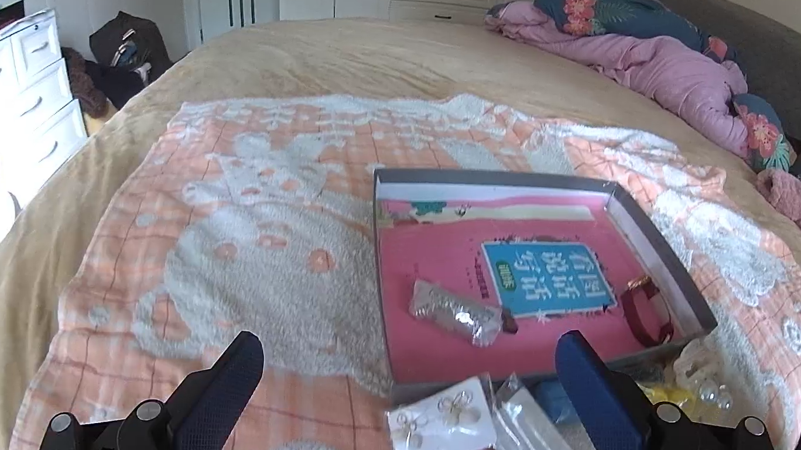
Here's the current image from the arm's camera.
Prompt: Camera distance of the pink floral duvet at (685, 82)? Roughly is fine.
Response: The pink floral duvet at (685, 82) sits about 0.83 m away.

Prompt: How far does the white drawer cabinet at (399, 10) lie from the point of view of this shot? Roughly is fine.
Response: Estimated at 2.25 m.

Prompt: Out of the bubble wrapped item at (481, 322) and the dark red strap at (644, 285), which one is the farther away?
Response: the dark red strap

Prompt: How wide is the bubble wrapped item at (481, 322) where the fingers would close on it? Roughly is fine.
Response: Roughly 0.03 m.

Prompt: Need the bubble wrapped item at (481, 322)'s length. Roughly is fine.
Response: Best guess, 0.07 m.

